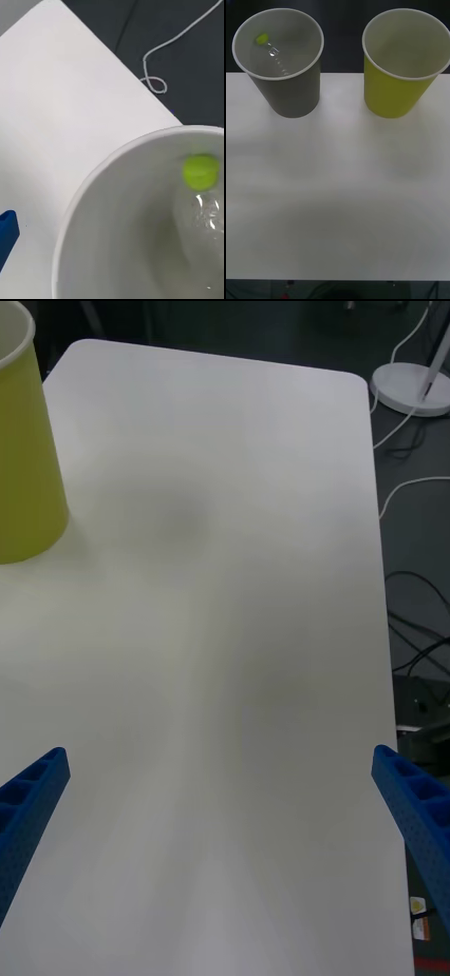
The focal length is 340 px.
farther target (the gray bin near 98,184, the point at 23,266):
The point at 23,266.
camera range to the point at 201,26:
51.9 in.
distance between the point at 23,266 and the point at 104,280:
10.1 in.
